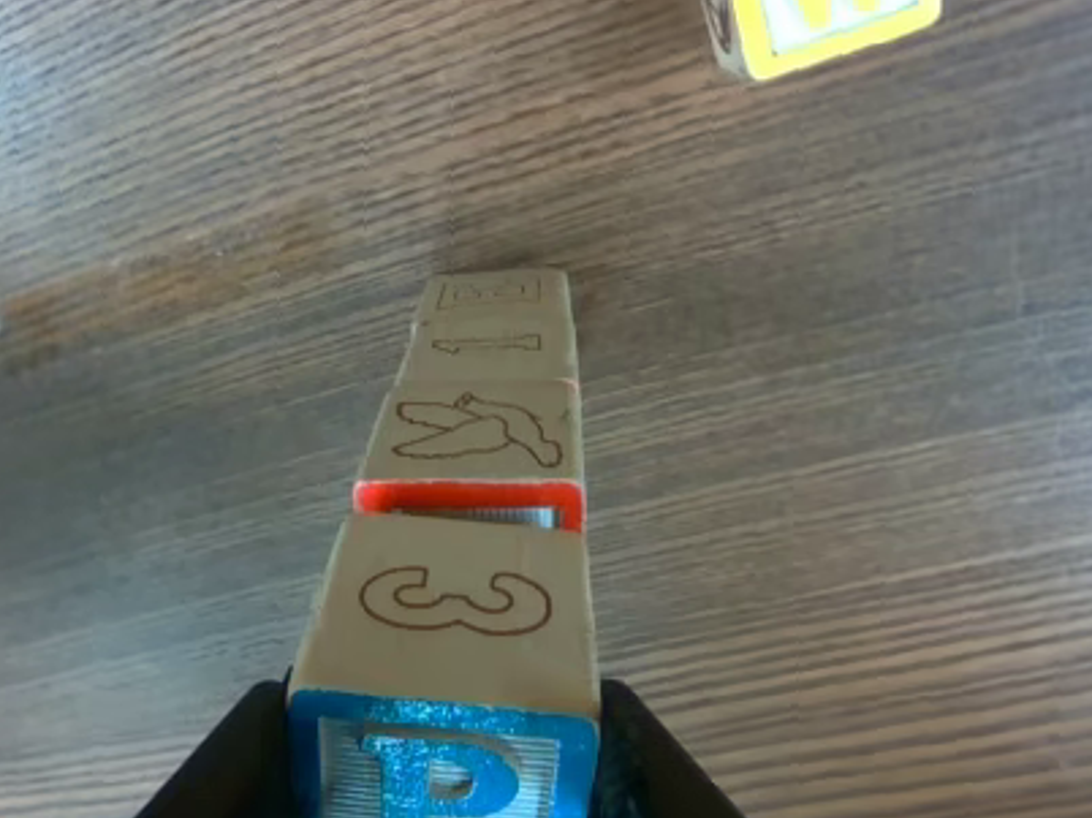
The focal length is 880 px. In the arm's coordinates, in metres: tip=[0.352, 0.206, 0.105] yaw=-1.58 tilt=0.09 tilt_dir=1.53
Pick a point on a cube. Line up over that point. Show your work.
Cube: at (441, 686)
Going straight down, the gripper lands at: (440, 723)
Error right in the image: about 0.001 m
Error up in the image: about 0.012 m
Image right, in the arm's axes = (cos(yaw), sin(yaw)) = (cos(-1.58), sin(-1.58)) = (-0.009, -1.000)
Image up, in the arm's axes = (-sin(yaw), cos(yaw)) = (1.000, -0.009)
Move = error right * image right + error up * image up = 0.001 * (-0.009, -1.000) + 0.012 * (1.000, -0.009) = (0.012, -0.001) m
Goal = tip + move = (0.352, 0.206) + (0.012, -0.001) = (0.364, 0.205) m
Length of the move = sqrt(0.012^2 + (-0.001)^2) = 0.012 m
Lined up to begin with (within 0.02 m)? 0.012 < 0.02, so yes
